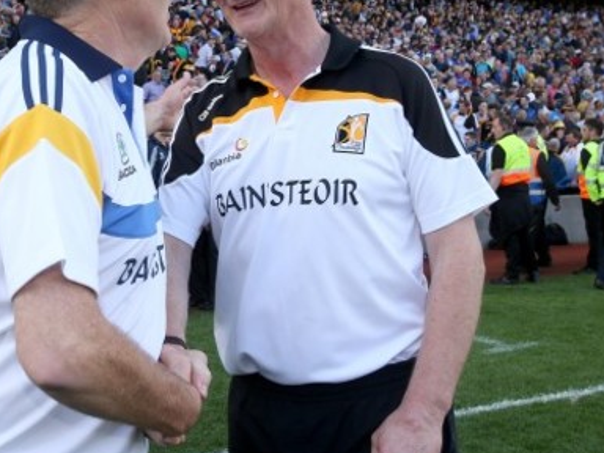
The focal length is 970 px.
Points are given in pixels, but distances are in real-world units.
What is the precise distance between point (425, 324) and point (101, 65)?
96 centimetres

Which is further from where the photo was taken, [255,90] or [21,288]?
[255,90]

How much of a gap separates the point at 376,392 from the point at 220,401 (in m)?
4.33

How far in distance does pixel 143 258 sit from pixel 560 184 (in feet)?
51.6

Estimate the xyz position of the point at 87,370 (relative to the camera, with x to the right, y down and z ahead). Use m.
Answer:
(-0.32, 0.21, 1.43)

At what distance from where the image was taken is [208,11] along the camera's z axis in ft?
86.7

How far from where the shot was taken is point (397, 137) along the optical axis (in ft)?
7.45

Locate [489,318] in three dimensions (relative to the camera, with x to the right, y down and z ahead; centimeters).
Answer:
(180, 88, 961)

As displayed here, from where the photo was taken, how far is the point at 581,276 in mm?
12772

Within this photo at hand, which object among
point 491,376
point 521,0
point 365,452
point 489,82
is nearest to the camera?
point 365,452

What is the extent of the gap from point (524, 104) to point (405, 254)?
2457cm

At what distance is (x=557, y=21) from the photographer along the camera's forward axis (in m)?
39.5

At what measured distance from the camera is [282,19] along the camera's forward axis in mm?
2426

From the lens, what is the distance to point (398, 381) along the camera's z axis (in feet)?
7.76

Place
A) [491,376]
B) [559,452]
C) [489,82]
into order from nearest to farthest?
[559,452], [491,376], [489,82]

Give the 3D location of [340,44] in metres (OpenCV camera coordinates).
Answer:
(0.09, -0.45, 2.41)

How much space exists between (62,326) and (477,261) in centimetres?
110

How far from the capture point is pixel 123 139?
5.55 feet

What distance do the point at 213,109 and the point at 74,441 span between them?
45.0 inches

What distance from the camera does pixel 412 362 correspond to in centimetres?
239

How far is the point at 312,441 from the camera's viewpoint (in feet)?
7.78

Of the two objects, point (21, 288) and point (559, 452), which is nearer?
point (21, 288)
